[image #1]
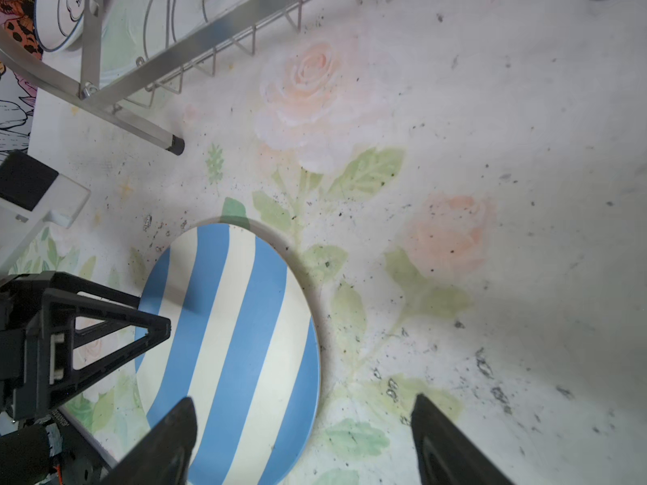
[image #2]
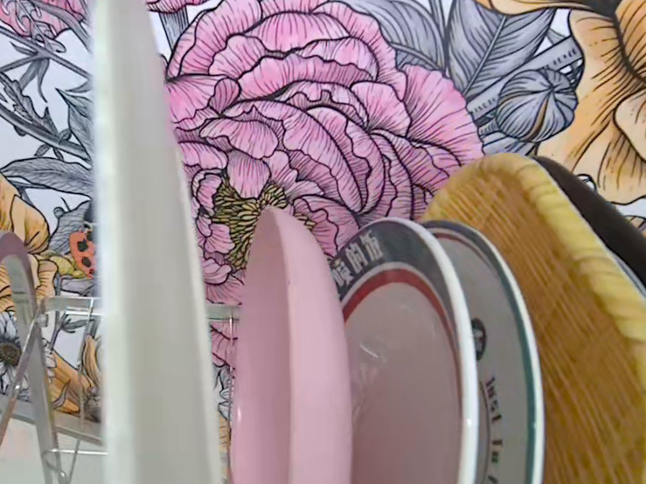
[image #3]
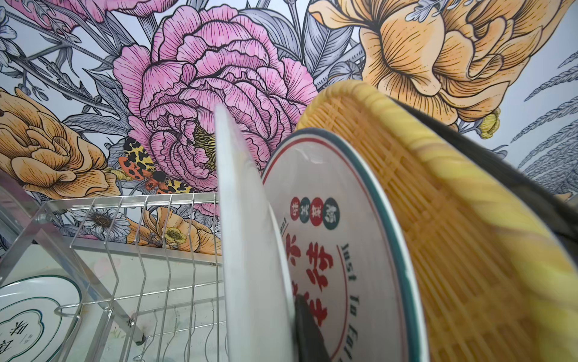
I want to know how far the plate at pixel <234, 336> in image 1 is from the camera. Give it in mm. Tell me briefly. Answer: The camera is 216 mm from the plate at pixel <234, 336> in image 1.
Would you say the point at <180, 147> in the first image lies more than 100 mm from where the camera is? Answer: yes
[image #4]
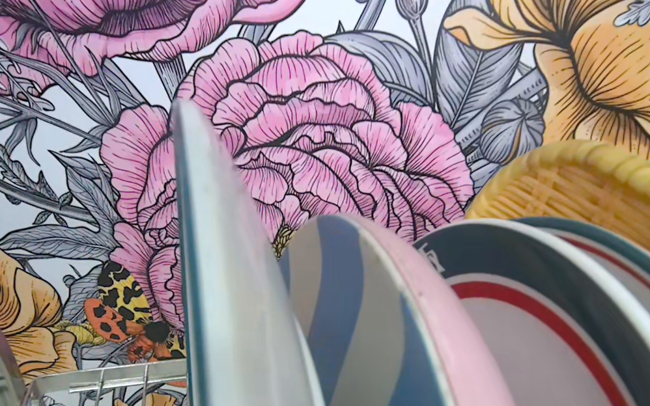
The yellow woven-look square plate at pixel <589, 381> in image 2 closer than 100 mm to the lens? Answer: no
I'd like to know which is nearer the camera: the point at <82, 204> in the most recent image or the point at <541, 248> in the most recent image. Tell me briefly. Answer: The point at <541, 248> in the most recent image, I think.
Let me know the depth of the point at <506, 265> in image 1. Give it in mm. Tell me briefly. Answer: Approximately 151 mm.
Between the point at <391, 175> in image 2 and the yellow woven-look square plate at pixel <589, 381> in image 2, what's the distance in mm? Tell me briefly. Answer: Just about 292 mm.
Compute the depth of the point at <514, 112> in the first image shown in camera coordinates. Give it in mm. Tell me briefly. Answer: It's 157 mm away.
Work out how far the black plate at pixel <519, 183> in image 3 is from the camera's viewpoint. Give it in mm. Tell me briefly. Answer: About 71 mm from the camera.
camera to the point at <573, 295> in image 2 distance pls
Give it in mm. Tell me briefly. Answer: 238 mm or so.
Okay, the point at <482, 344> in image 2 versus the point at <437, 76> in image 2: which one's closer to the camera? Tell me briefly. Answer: That's the point at <482, 344> in image 2.
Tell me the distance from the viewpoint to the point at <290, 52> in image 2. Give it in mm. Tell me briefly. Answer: Looks like 459 mm.
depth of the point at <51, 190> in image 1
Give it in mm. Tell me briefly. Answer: Around 173 mm.
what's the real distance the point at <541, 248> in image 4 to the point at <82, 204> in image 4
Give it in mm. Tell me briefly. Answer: Somewhere around 384 mm.
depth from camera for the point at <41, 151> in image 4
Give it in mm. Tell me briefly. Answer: Roughly 378 mm from the viewpoint.
